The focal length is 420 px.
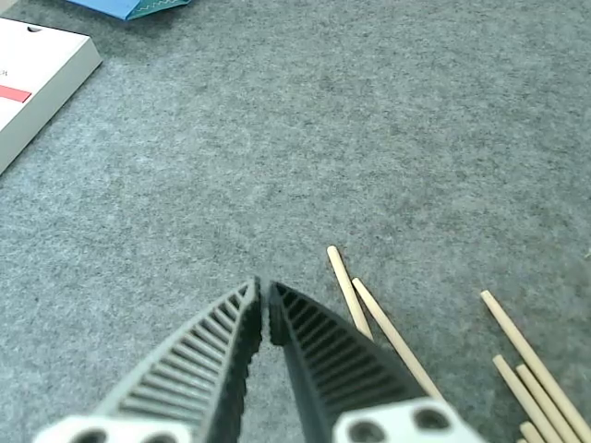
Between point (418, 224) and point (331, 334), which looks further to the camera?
point (418, 224)

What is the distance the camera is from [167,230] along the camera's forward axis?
0.25 meters

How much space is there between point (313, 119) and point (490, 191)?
0.399 feet

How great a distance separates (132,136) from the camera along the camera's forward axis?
290 millimetres

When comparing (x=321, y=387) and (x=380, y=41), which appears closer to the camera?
(x=321, y=387)

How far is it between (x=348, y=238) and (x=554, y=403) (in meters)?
0.12

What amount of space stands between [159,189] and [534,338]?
8.80 inches

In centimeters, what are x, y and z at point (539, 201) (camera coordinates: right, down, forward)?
(14.1, -1.2, 24.1)

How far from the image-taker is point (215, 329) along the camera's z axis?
10.5 centimetres

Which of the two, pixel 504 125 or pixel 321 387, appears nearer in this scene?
pixel 321 387

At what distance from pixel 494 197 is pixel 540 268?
47 millimetres

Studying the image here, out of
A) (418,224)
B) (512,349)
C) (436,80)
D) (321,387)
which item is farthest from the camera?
(436,80)

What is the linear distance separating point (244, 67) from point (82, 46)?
0.12 metres

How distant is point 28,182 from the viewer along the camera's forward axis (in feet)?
0.90

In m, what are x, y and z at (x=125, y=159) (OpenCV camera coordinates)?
(-0.113, -0.042, 0.279)

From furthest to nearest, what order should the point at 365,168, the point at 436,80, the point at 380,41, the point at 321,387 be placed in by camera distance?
the point at 380,41, the point at 436,80, the point at 365,168, the point at 321,387

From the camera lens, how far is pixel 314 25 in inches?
13.44

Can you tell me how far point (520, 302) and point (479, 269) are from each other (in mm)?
24

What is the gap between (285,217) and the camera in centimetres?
24.6

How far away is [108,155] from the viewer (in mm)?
282

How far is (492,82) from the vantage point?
293 millimetres

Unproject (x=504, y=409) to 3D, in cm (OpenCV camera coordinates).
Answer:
(9.4, 8.4, 18.6)

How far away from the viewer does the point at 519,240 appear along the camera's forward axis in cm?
22.8
